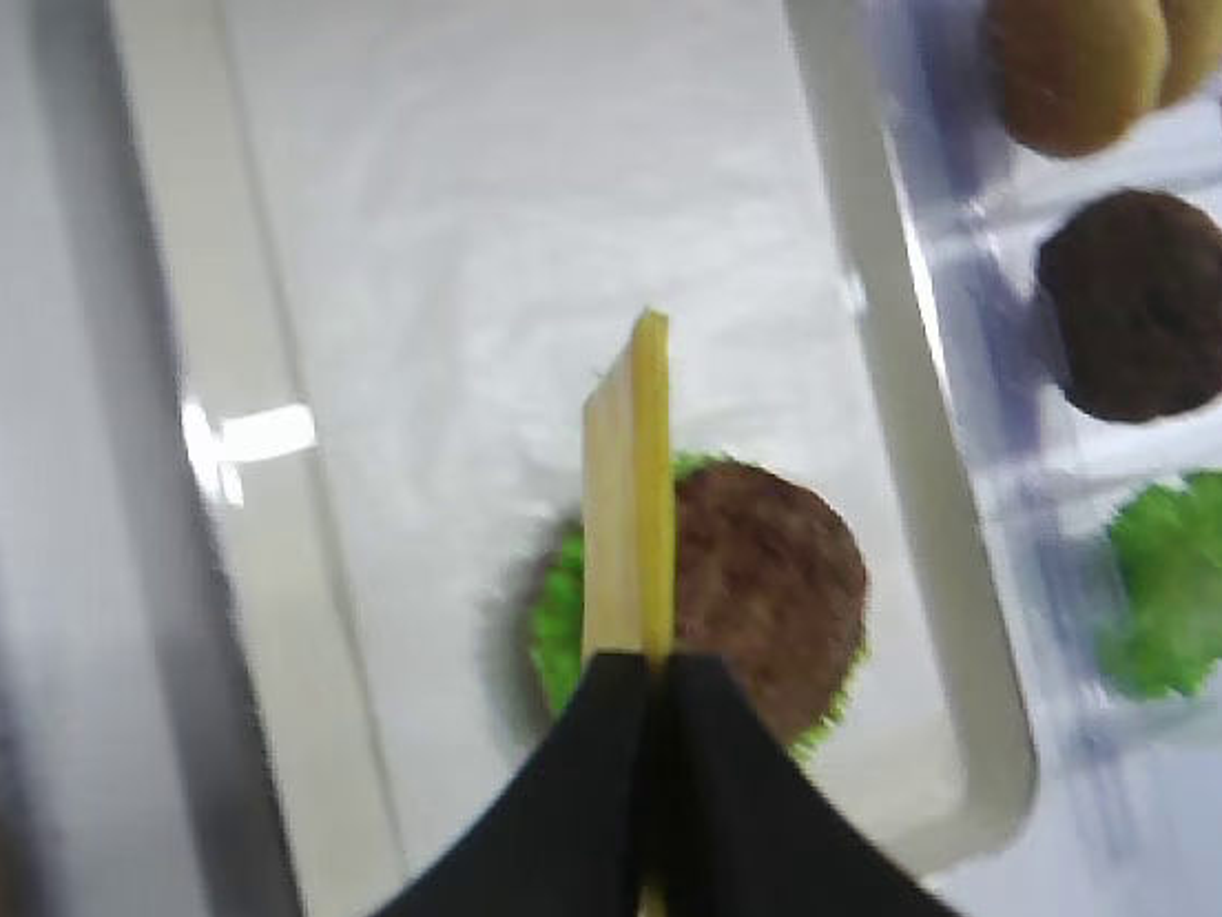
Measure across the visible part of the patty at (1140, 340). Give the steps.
True size ≈ 8.3 cm
Endpoints: (1140, 191), (1140, 421)
Apparent size = 421 − 191 = 230 px
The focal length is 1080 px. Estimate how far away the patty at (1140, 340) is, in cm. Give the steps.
Distance = focal length × true size ÷ apparent size = 1080 × 8.3 ÷ 230 = 39.0 cm
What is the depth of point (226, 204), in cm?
32.9
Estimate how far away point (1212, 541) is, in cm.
40.0
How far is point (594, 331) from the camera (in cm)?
37.0
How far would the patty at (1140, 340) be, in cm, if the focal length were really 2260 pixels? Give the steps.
Distance = focal length × true size ÷ apparent size = 2260 × 8.3 ÷ 230 = 81.6 cm
